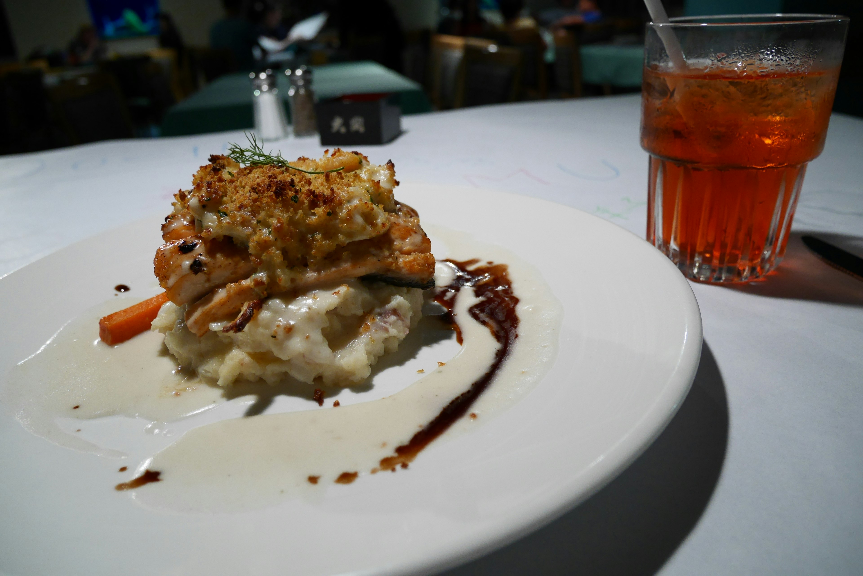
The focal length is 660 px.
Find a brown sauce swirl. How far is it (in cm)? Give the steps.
Pixel: (484, 314)
Edge pixels: (406, 466), (501, 264)
Size in the image = sqrt((501 - 406)^2 + (466 - 264)^2) = 223 px
Real size: about 9.3 cm
Distance from the camera = focal length * real size / size in the image = 660 * 9.3 / 223 = 27.5 cm
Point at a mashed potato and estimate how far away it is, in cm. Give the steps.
Pixel: (300, 334)
Edge pixels: (171, 352), (419, 316)
Size in the image = sqrt((419 - 171)^2 + (352 - 316)^2) = 251 px
Real size: about 9.5 cm
Distance from the camera = focal length * real size / size in the image = 660 * 9.5 / 251 = 25.0 cm
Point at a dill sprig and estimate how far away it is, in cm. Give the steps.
Pixel: (264, 157)
Edge pixels: (228, 148), (343, 169)
Size in the image = sqrt((343 - 228)^2 + (169 - 148)^2) = 117 px
Real size: about 5.3 cm
Distance from the camera = focal length * real size / size in the image = 660 * 5.3 / 117 = 29.9 cm
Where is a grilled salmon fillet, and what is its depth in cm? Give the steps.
Pixel: (285, 234)
Edge pixels: (156, 252), (418, 216)
Size in the image = sqrt((418 - 156)^2 + (252 - 216)^2) = 264 px
Real size: about 10.3 cm
Distance from the camera = focal length * real size / size in the image = 660 * 10.3 / 264 = 25.8 cm
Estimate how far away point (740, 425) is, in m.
0.209
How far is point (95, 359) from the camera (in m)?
0.260
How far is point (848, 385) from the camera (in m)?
0.220
